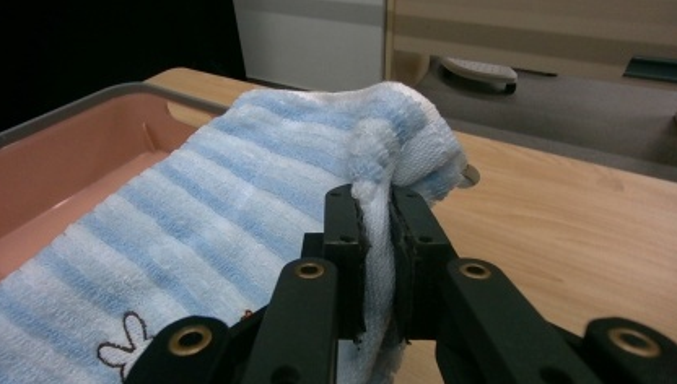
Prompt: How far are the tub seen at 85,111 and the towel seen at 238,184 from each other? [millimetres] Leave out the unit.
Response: 315

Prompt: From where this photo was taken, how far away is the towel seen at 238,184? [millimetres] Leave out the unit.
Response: 154

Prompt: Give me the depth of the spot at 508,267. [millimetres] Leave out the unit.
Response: 289

